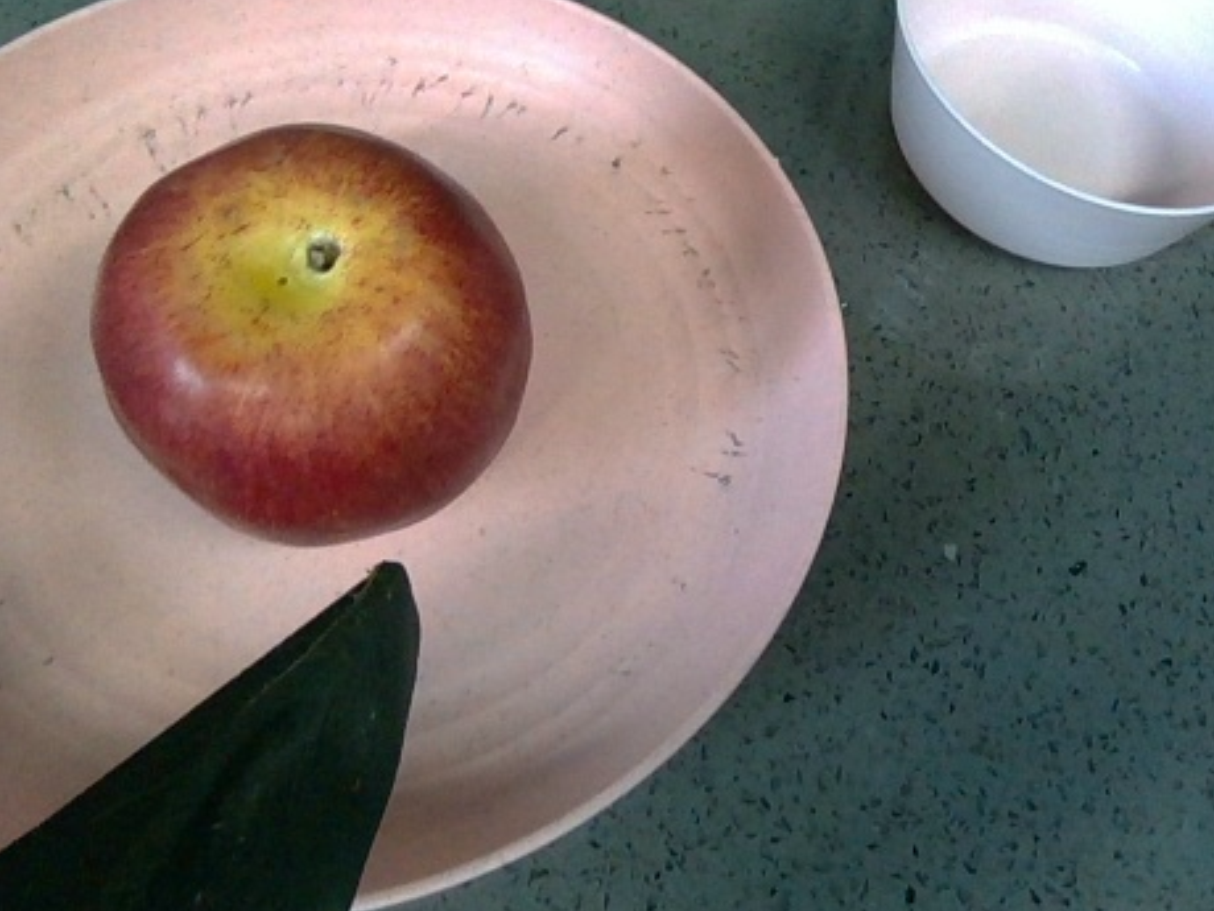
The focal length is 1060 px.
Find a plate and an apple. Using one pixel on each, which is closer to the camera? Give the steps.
Plate: pixel (618, 569), depth ~ 23.5 cm
Apple: pixel (312, 339), depth ~ 17.3 cm
Comparison: 17.3 < 23.5
Closer to the camera: apple
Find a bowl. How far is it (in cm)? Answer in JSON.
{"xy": [1104, 88], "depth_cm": 33.3}
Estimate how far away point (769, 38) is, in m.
0.329
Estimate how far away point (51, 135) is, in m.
0.253
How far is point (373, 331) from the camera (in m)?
0.176
